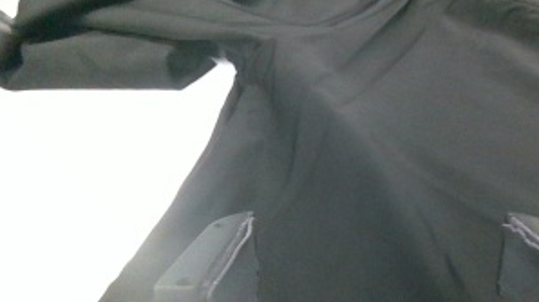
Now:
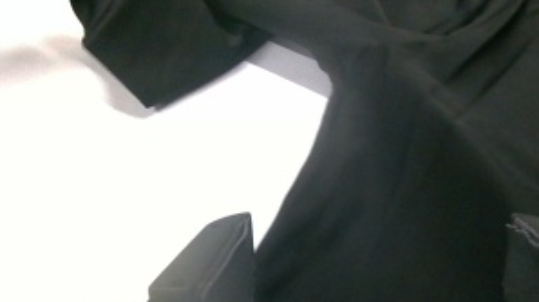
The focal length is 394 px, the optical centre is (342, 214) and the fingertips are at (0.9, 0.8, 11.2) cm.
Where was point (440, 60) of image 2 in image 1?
[330, 50]
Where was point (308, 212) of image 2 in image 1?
[201, 200]
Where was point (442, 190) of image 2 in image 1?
[328, 176]
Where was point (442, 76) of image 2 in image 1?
[332, 65]
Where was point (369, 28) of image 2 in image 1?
[259, 22]
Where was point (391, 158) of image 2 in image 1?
[281, 147]
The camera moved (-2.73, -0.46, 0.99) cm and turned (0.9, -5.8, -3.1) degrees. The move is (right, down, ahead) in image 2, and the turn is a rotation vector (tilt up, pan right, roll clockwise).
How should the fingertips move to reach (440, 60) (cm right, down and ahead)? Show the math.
Same point in image 1: (330, 50)
Lens distortion: small
With the camera's turn undone = (330, 50) rotated by (-0.9, 5.8, 3.1) degrees = (379, 57)
Parallax in x = 379 - 440 = -61 px
Pixels from centre = 379 - 342 = 37 px
Depth = (focal length × move right - pixels from centre × move ahead) / parallax = (394 × (-2.73) - 37 × 0.99) / (-61) = (-1075.62 - 36.63) / (-61) = -1112.25 / (-61) = 18.2 cm
Right of the camera = (x - centre x) × depth / focal length = (440 - 342) × 18.2 / 394 = 4.5 cm
Down from the camera = (y - centre y) × depth / focal length = (60 - 214) × 18.2 / 394 = -7.1 cm
From the fingertips = (right, down, depth) - fingertips = (4.5, -7.1, 18.2) - (0.9, 0.8, 11.2) = (3.6, -7.9, 7.0) cm
Would closing now pinch that exact spot? no
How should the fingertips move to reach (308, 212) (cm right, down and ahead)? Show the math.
Same point in image 1: (201, 200)
Lens distortion: small
With the camera's turn undone = (201, 200) rotated by (-0.9, 5.8, 3.1) degrees = (245, 200)
Parallax in x = 245 - 308 = -63 px
Pixels from centre = 245 - 342 = -97 px
Depth = (focal length × move right - pixels from centre × move ahead) / parallax = (394 × (-2.73) - (-97) × 0.99) / (-63) = (-1075.62 - (-96.03)) / (-63) = -979.59 / (-63) = 15.5 cm
Right of the camera = (x - centre x) × depth / focal length = (308 - 342) × 15.5 / 394 = -1.3 cm
Down from the camera = (y - centre y) × depth / focal length = (212 - 214) × 15.5 / 394 = -0.1 cm
From the fingertips = (right, down, depth) - fingertips = (-1.3, -0.1, 15.5) - (0.9, 0.8, 11.2) = (-2.2, -0.9, 4.3) cm
Would closing now pinch that exact spot? no
